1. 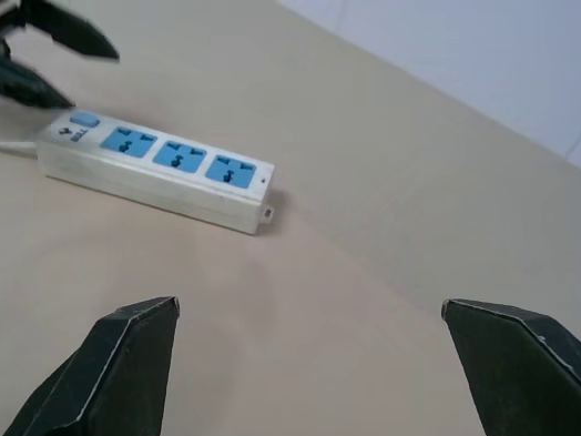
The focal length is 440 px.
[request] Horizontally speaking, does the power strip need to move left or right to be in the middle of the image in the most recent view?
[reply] Right.
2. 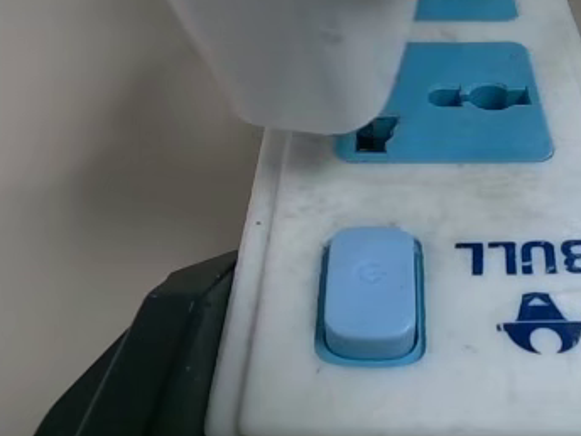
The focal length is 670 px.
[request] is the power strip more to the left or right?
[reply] Right.
